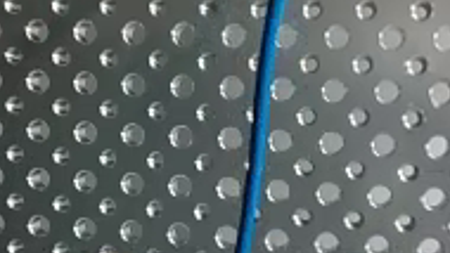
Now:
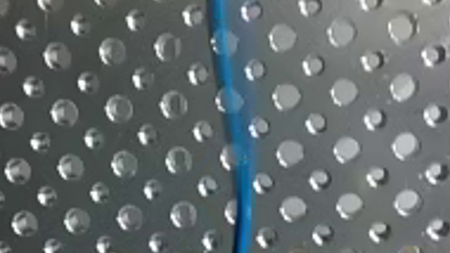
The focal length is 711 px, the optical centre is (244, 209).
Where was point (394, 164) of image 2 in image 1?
[421, 214]
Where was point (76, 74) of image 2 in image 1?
[148, 102]
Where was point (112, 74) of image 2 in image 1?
[178, 105]
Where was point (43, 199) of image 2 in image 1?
[104, 209]
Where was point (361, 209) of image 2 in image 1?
[387, 250]
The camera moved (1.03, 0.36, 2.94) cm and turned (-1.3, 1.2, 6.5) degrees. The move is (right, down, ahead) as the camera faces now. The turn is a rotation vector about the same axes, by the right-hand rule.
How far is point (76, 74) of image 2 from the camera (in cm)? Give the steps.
Same point in image 1: (148, 102)
Lens distortion: small
With the camera's turn undone = (148, 102) rotated by (1.3, -1.2, -6.5) degrees = (120, 98)
Shift in x = 120 - 76 = 44 px
Pixels from centre = 120 - 244 = -124 px
Depth = (focal length * move right - pixels from centre * move ahead) / shift = (711 * 1.03 - (-124) * 2.94) / 44 = (732.33 - (-364.56)) / 44 = 1096.89 / 44 = 24.9 cm
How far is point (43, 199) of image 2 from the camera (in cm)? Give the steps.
Same point in image 1: (104, 209)
Lens distortion: small
With the camera's turn undone = (104, 209) rotated by (1.3, -1.2, -6.5) degrees = (88, 210)
Shift in x = 88 - 43 = 45 px
Pixels from centre = 88 - 244 = -156 px
Depth = (focal length * move right - pixels from centre * move ahead) / shift = (711 * 1.03 - (-156) * 2.94) / 45 = (732.33 - (-458.64)) / 45 = 1190.97 / 45 = 26.5 cm
